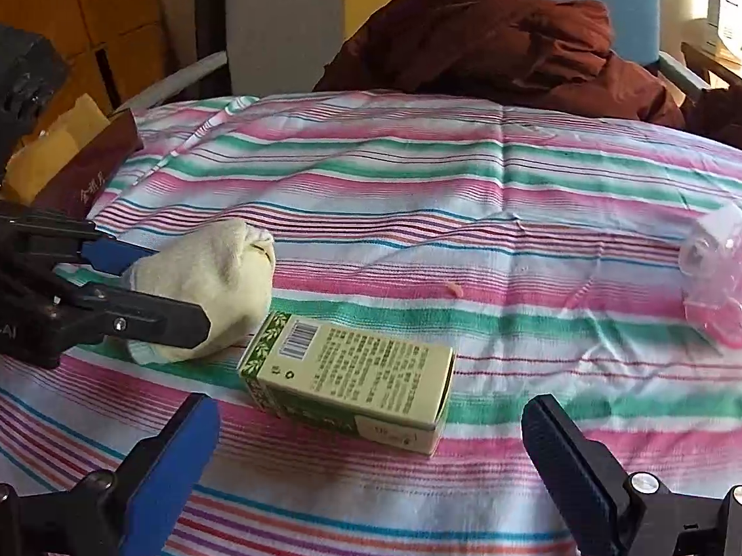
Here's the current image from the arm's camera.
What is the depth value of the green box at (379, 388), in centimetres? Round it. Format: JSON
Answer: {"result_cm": 12}
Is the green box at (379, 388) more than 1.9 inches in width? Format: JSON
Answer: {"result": false}
